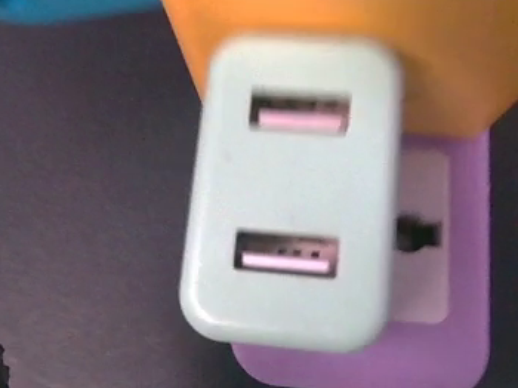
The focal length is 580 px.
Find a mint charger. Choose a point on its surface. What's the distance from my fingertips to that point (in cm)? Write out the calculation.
Where the fingertips would meet: pixel (280, 382), depth ~ 9.6 cm
Mint charger: pixel (292, 209), depth ~ 6.8 cm
Ahead = object depth - fingertip depth = 6.8 - 9.6 = -2.8 cm
Right of the fingertips ~ 0.1 cm
Down from the fingertips ~ -3.0 cm
Straight-line distance = sqrt(ahead**2 + right**2 + down**2) = sqrt((-2.8)**2 + 0.1**2 + (-3.0)**2) = 4.1 cm
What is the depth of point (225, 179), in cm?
7.0
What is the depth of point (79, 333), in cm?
14.4
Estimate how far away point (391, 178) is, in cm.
6.8
